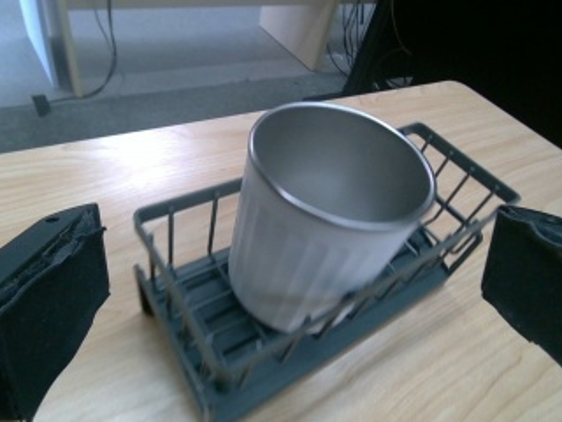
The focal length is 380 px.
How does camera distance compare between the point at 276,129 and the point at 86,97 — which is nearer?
the point at 276,129

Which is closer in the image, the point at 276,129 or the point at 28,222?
the point at 276,129

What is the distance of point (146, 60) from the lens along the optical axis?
5.672ft

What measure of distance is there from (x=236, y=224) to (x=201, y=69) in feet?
5.735

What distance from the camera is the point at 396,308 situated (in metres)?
0.298

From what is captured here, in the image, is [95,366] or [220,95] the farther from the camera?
[220,95]

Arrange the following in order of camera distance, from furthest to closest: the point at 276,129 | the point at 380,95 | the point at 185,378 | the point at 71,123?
the point at 71,123, the point at 380,95, the point at 185,378, the point at 276,129

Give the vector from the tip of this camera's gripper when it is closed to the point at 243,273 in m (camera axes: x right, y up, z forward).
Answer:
(-0.022, -0.026, 0.091)

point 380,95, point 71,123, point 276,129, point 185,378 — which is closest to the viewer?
point 276,129

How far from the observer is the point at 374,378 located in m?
0.271

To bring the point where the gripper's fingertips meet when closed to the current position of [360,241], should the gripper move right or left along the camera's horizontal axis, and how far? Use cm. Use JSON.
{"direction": "right", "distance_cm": 2.9}

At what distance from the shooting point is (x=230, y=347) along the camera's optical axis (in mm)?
220

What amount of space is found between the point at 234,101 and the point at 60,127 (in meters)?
0.704

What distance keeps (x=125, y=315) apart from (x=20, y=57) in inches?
70.64

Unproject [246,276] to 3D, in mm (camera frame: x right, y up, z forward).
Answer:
(-19, -35, 203)

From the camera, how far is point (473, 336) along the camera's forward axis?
0.313m

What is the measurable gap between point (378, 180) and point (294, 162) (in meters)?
0.048

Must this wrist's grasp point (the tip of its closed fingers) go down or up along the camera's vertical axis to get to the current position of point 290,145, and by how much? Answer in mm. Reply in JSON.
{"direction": "up", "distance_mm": 44}

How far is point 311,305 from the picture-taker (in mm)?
197

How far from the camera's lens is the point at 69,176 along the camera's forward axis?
33.8cm

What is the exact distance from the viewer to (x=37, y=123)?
1309 millimetres

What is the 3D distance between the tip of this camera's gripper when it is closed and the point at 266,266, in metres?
0.073

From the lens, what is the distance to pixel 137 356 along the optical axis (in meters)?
0.248

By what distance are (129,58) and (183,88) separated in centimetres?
32.8

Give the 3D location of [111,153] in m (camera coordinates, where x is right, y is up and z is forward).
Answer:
(-0.169, 0.057, 0.369)

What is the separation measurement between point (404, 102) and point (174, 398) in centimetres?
49.5

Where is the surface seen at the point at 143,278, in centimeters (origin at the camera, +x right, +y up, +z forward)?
(-9.0, -4.4, 24.3)
